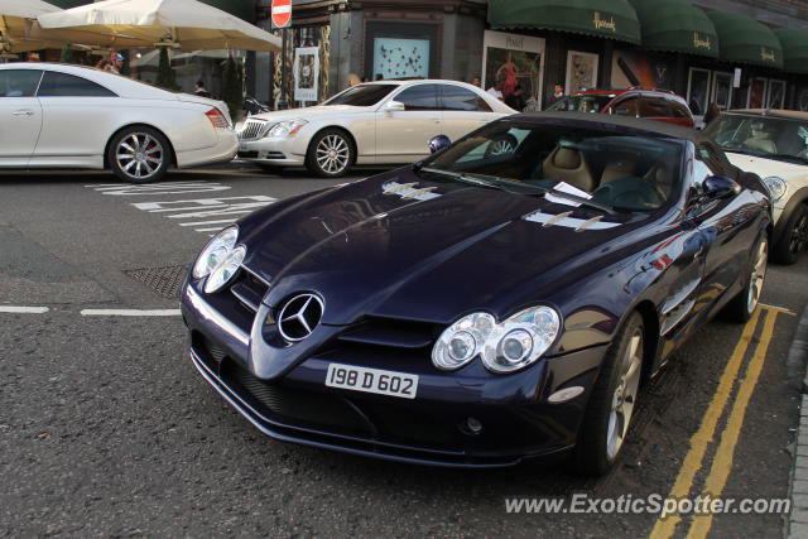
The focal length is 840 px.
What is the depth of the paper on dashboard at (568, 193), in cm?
417.6
